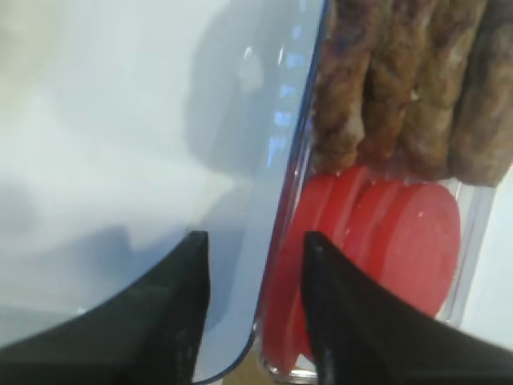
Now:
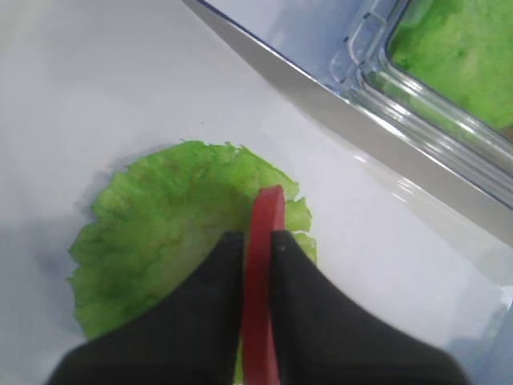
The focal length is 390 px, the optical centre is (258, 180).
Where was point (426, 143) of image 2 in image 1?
out of view
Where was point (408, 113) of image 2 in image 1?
out of view
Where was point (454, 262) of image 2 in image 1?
out of view
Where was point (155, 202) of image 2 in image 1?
out of view
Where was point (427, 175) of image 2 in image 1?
out of view
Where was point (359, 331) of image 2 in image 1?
on the gripper
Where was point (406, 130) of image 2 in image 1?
out of view
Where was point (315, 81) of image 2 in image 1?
out of view
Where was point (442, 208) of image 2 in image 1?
out of view
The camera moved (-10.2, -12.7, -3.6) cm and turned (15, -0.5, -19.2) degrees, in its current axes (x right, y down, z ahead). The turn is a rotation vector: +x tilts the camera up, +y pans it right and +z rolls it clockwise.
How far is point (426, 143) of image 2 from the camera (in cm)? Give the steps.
In image 1: out of view, so can't triangulate
Depth by eye ≈ 21.3 cm
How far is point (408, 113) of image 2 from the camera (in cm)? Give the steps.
In image 1: out of view, so can't triangulate
Depth by eye ≈ 19.9 cm
